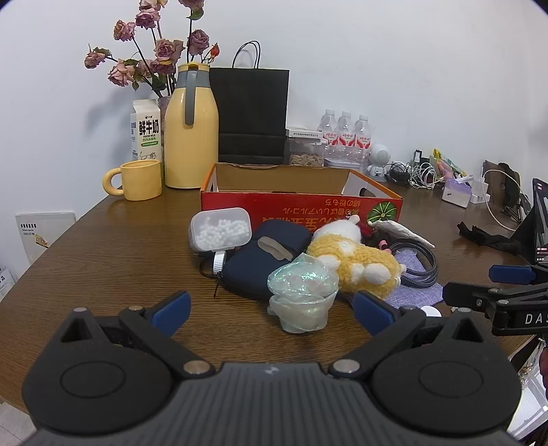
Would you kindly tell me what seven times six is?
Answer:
Seven times six is forty-two.
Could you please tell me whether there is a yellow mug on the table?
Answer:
Yes, there is.
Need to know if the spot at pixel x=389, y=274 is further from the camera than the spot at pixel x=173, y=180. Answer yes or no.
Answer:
no
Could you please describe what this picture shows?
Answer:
A wooden table holds a red box, a yellow mug, a vase of dried flowers, a crumpled whitish wad and various other items, with dark gripper parts in the foreground.
